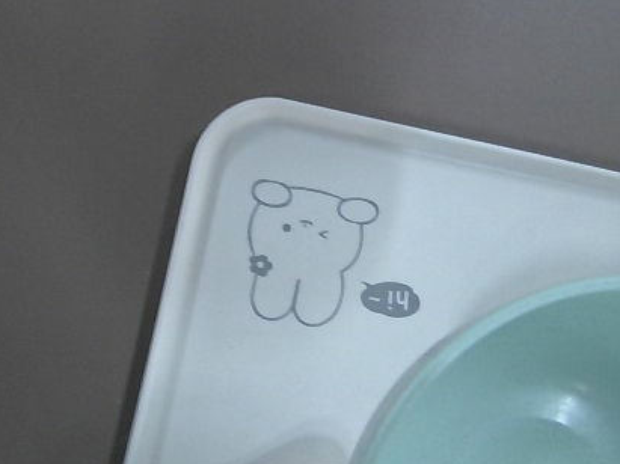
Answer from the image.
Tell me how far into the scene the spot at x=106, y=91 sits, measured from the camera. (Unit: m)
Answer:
0.305 m
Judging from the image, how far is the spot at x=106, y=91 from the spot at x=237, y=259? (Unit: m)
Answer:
0.095 m
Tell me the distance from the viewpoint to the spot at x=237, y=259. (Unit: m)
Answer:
0.316 m
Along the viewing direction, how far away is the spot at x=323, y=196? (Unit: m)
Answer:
0.322 m
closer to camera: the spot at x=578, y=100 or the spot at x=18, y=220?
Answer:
the spot at x=18, y=220
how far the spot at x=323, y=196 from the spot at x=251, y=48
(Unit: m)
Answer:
0.075 m
